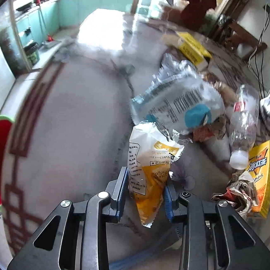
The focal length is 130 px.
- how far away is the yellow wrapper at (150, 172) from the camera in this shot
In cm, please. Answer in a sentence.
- It's about 9.6 cm away.
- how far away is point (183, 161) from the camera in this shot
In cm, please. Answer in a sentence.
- It's about 15.2 cm away.
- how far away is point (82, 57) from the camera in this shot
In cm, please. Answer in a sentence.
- It's about 19.8 cm away.
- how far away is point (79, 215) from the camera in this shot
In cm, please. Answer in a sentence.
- It's about 6.4 cm away.
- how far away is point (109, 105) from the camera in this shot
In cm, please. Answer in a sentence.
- It's about 16.5 cm away.
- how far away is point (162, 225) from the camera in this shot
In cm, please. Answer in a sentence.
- It's about 11.9 cm away.
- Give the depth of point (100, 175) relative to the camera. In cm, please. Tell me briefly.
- Roughly 13.1 cm.
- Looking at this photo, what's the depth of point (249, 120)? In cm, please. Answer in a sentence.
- Its depth is about 14.5 cm.
